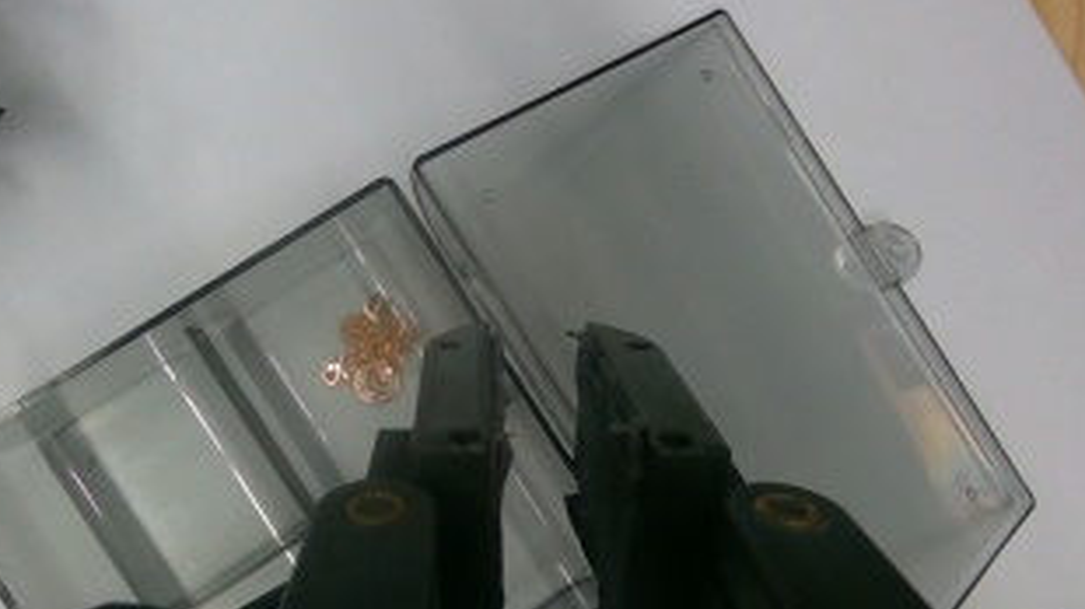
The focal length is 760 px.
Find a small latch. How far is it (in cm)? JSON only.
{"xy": [887, 246], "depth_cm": 24.0}
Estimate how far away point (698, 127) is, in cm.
23.5
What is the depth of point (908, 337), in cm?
24.0
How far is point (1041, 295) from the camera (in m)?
0.25
